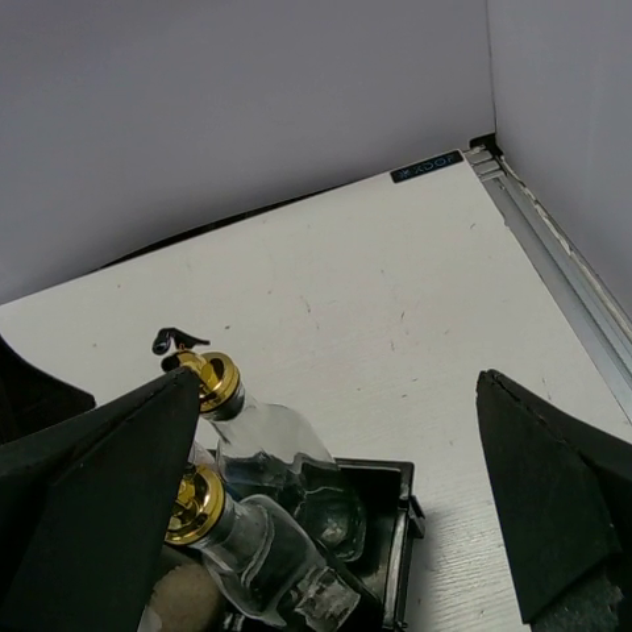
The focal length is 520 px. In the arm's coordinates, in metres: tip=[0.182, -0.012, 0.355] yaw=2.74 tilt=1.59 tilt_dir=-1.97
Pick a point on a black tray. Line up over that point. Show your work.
Black tray: pixel (382, 483)
Spot straight below the gripper: (467, 616)
Offset right in the picture ≈ -0.054 m
Offset up in the picture ≈ 0.091 m
Picture right, in the arm's axes = (cos(yaw), sin(yaw)) = (cos(2.74), sin(2.74)) = (-0.920, 0.391)
Picture up, in the arm's axes = (-sin(yaw), cos(yaw)) = (-0.391, -0.920)
Move = offset right × picture right + offset up × picture up = -0.054 × (-0.920, 0.391) + 0.091 × (-0.391, -0.920) = (0.014, -0.105) m
Target = tip + move = (0.182, -0.012) + (0.014, -0.105) = (0.196, -0.117) m
Length of the move = √(0.014² + (-0.105)²) = 0.106 m
Lined up before the move (within 0.02 m)? 0.106 ≥ 0.02, so no
